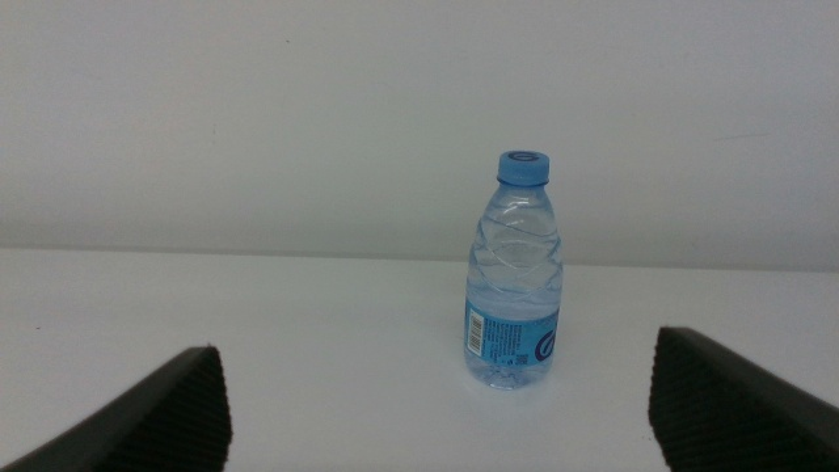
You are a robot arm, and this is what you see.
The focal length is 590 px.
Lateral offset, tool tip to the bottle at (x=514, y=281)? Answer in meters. 0.054 meters to the right, roughly.
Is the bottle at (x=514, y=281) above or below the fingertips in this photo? The bottle at (x=514, y=281) appears above the fingertips in the photo.
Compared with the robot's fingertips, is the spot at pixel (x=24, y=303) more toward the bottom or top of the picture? The spot at pixel (x=24, y=303) is closer to the top edge than the robot's fingertips.
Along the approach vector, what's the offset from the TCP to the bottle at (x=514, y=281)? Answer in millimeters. 239 millimeters or so.
